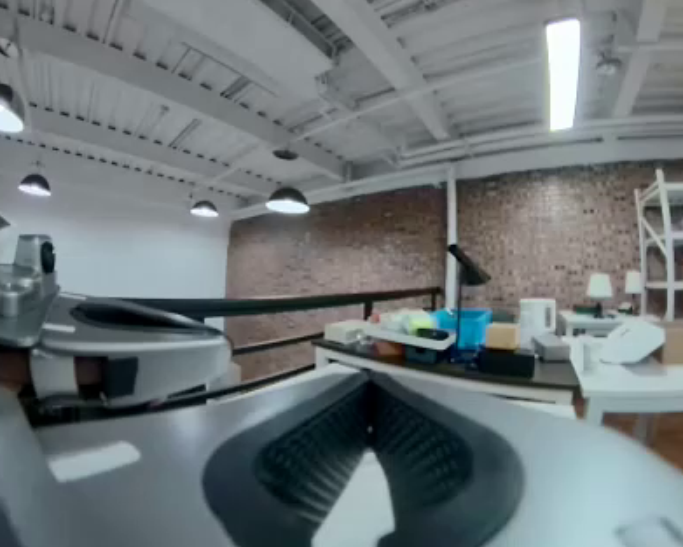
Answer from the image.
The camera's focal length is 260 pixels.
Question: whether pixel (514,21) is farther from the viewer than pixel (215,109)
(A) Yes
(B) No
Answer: (B)

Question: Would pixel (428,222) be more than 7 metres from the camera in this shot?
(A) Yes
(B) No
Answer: (B)

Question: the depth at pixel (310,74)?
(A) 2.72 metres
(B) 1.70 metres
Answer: (B)

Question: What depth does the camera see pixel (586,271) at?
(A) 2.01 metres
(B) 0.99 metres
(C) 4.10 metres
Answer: (A)

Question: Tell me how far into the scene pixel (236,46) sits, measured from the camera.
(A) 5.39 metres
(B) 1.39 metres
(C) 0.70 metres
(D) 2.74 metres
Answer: (B)

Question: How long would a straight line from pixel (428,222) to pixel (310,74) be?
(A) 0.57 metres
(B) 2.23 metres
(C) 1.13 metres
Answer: (B)

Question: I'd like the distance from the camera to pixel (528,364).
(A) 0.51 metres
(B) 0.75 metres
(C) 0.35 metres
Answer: (B)

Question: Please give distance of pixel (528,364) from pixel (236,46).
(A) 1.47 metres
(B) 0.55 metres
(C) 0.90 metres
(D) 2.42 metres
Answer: (D)

